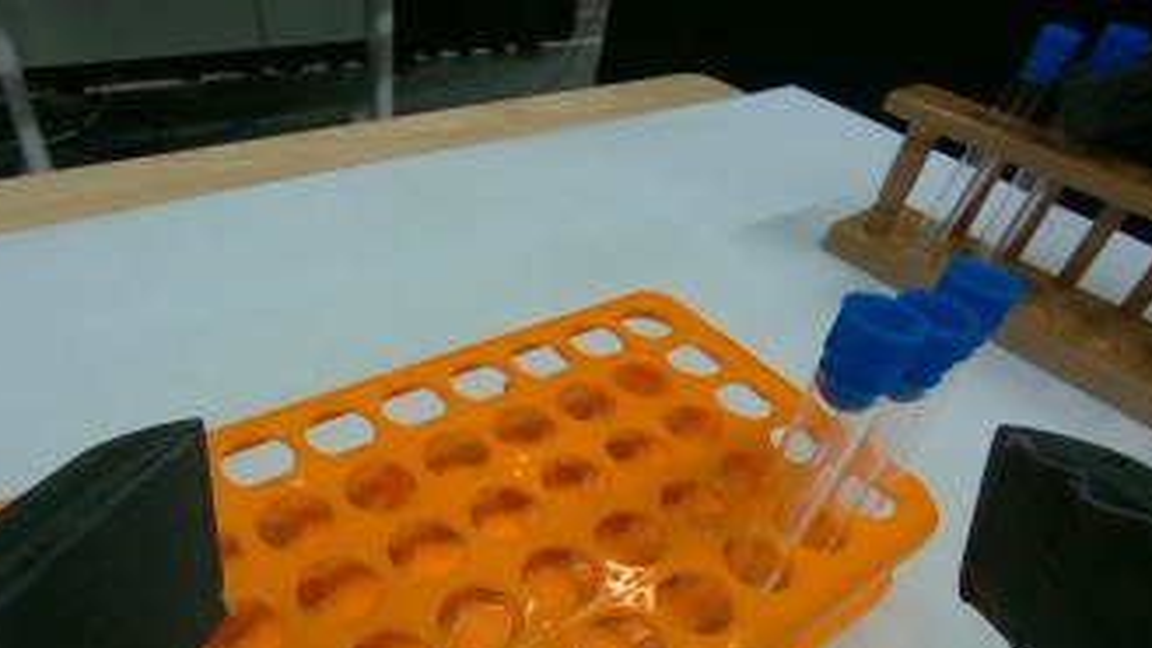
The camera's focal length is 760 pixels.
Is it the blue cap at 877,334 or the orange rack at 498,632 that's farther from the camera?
orange rack
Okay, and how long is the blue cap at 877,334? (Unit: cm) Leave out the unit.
2.2
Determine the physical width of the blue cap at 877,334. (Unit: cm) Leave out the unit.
1.4
